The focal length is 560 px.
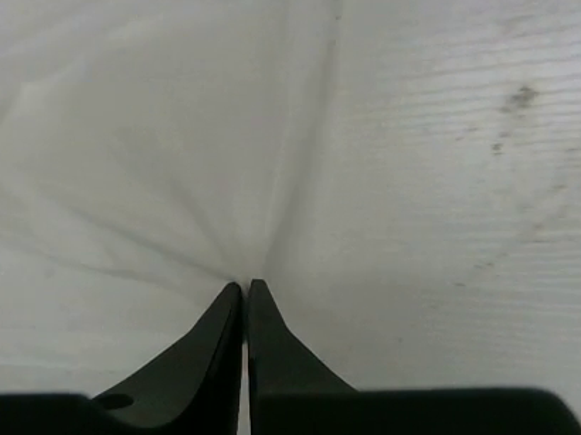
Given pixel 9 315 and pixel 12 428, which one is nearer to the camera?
pixel 12 428

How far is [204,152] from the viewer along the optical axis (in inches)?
8.67

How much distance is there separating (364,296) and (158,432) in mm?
167

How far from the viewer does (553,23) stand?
0.622ft

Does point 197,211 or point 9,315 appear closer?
point 197,211

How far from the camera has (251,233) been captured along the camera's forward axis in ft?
0.71

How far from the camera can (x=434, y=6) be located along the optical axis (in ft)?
0.65

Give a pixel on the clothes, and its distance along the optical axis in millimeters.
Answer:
(94, 119), 232 millimeters

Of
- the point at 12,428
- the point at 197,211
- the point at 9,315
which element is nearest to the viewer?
the point at 12,428

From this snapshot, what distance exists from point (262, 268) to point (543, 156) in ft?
0.35

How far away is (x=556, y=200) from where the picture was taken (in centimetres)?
19.0

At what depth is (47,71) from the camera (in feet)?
0.78

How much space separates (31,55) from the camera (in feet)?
0.78

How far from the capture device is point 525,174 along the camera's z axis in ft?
0.63

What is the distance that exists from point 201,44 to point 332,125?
62mm

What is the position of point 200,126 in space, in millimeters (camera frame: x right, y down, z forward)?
(-36, -36, 220)

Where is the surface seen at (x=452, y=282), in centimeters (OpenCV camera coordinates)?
(5.7, 2.3, 19.9)

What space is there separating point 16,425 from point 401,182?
18.1 centimetres
